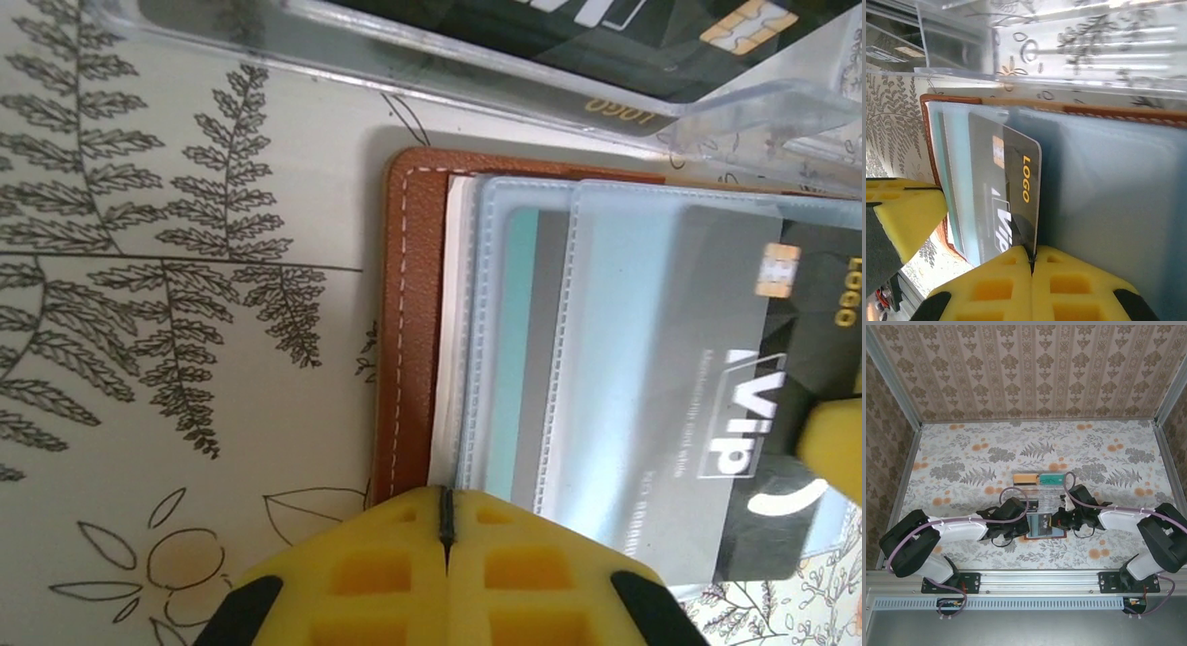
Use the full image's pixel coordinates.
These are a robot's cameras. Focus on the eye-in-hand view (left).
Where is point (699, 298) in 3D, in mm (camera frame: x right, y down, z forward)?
(52, -5, 102)

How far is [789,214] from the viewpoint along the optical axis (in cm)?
10.4

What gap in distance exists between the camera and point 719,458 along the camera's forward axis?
11.4 centimetres

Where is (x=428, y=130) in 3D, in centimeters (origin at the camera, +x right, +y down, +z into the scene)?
(-0.1, -3.0, 8.2)

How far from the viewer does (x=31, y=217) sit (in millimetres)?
60

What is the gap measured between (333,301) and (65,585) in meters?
0.053

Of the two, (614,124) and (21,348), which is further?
(614,124)

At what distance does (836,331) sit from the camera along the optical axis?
4.48 inches

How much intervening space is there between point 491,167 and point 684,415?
66 millimetres

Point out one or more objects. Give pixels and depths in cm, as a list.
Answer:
- pocket (754, 404): 11.3 cm

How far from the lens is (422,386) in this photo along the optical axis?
3.37 inches

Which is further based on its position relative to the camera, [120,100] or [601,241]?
[601,241]

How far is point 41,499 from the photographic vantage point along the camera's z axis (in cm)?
6.7

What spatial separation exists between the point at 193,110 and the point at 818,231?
0.385 ft

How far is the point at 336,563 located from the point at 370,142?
0.060m

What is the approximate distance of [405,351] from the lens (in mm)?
83

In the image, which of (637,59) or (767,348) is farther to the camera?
(767,348)

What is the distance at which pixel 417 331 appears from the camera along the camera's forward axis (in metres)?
0.083
